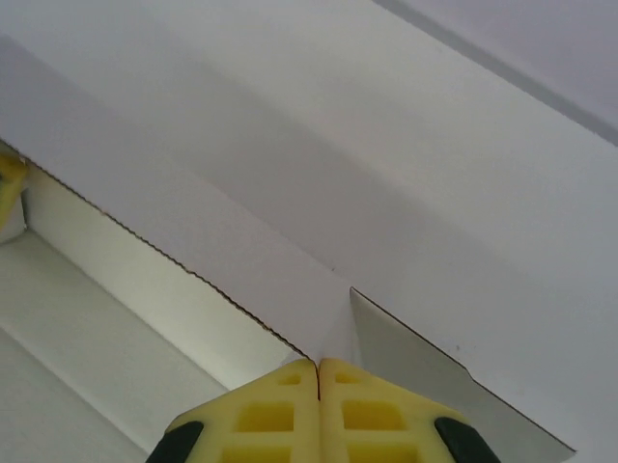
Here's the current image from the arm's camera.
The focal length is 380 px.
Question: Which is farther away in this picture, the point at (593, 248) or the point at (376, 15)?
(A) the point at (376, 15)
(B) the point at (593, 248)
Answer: A

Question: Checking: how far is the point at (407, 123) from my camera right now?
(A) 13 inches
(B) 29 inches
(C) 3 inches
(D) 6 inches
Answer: A

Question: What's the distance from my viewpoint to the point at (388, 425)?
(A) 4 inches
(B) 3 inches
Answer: B

